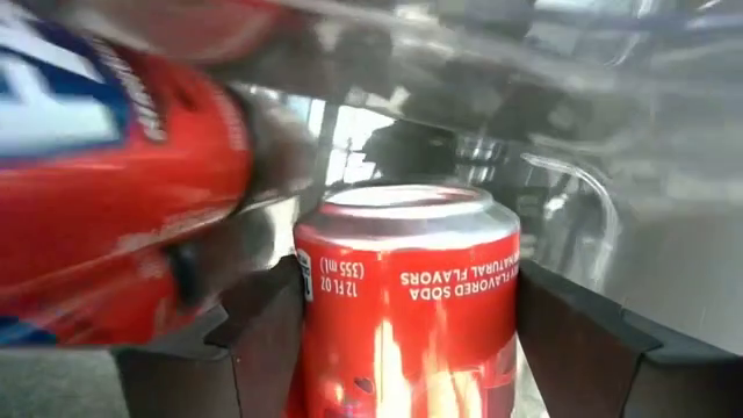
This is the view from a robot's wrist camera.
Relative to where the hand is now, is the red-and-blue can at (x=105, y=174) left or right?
Left.
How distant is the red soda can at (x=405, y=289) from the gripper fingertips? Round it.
3cm.
